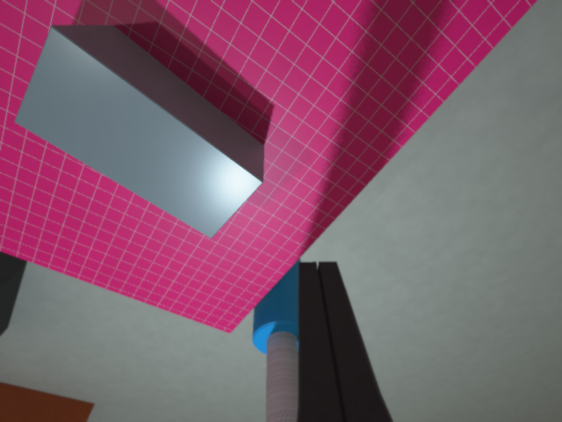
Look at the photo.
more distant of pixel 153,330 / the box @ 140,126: Pixel 153,330.
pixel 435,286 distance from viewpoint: 146 cm.
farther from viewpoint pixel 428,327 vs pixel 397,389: Pixel 397,389.
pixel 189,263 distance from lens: 38 cm.
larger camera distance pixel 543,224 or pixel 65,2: Pixel 543,224.
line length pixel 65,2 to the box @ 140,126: 13 cm.
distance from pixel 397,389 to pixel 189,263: 222 cm.
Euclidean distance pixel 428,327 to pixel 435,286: 34 cm.
